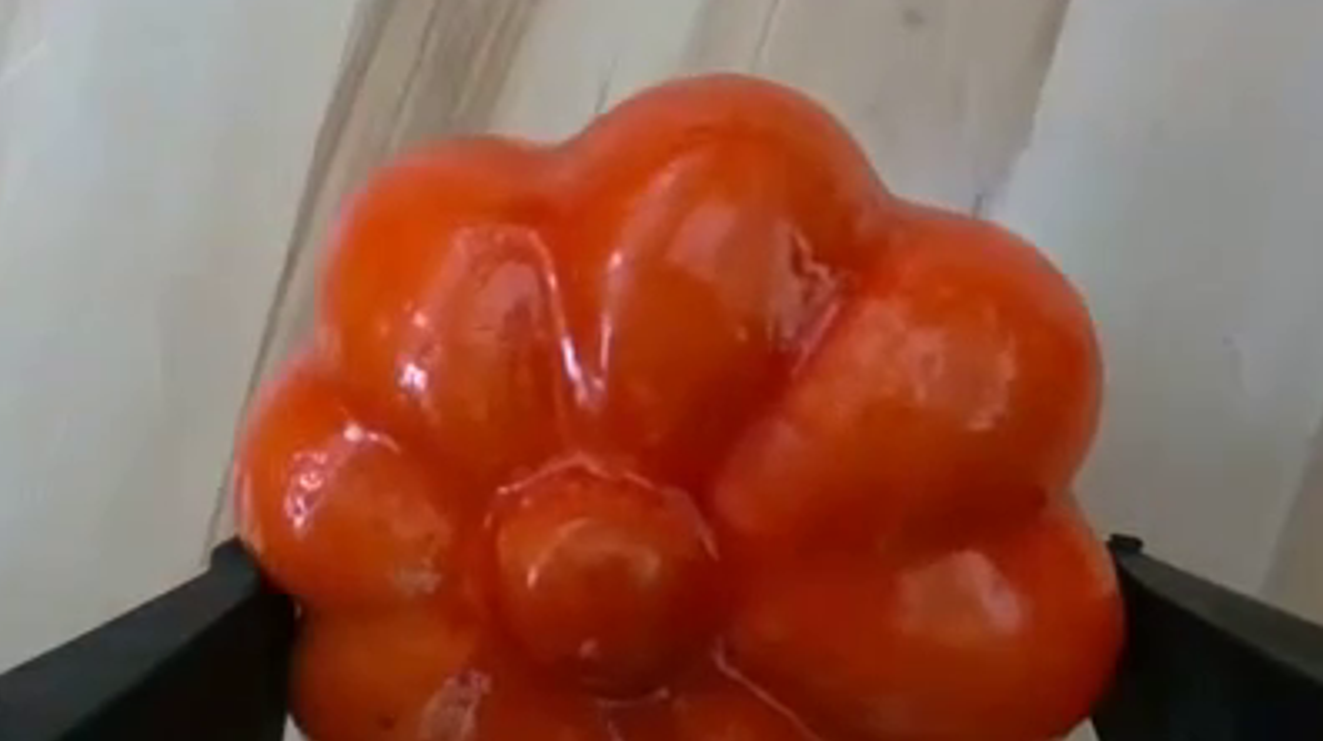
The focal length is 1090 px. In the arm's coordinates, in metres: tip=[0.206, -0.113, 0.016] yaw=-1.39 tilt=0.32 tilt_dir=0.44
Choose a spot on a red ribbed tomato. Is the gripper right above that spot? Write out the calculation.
Red ribbed tomato: at (679, 492)
Going straight down, the gripper lands at: (691, 593)
Error right in the picture ≈ -0.001 m
Error up in the picture ≈ 0.013 m
Picture right, in the arm's axes = (cos(yaw), sin(yaw)) = (cos(-1.39), sin(-1.39)) = (0.180, -0.984)
Picture up, in the arm's axes = (-sin(yaw), cos(yaw)) = (0.984, 0.180)
Move = error right · picture right + error up · picture up = -0.001 · (0.180, -0.984) + 0.013 · (0.984, 0.180) = (0.013, 0.003) m
Goal = tip + move = (0.206, -0.113) + (0.013, 0.003) = (0.219, -0.110) m
Distance to move = √(0.013² + 0.003²) = 0.013 m
Lined up (within 0.02 m)? 0.013 < 0.02, so yes
